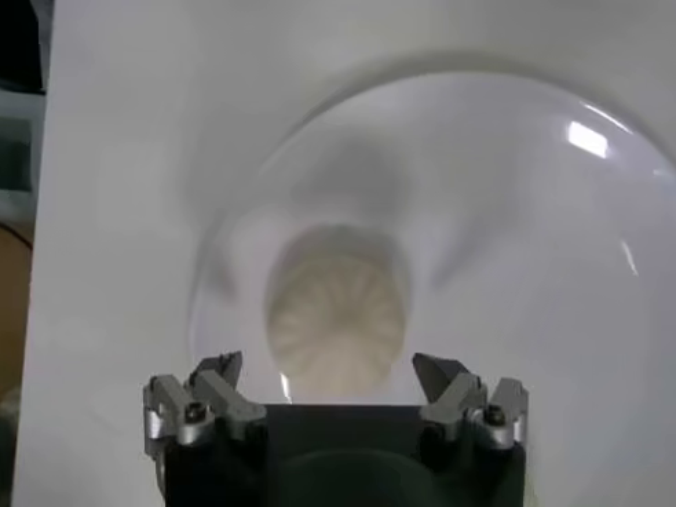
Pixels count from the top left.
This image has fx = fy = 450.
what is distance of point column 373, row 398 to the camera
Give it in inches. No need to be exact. Around 11 in.
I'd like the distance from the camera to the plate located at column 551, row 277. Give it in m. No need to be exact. The camera is 0.28 m from the plate located at column 551, row 277.
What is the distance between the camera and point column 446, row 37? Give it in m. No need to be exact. Somewhere near 0.28 m.
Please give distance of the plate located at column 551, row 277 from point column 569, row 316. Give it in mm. Roughly 26 mm.
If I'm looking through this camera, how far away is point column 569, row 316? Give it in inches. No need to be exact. 11 in or so.
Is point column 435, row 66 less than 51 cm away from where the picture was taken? Yes
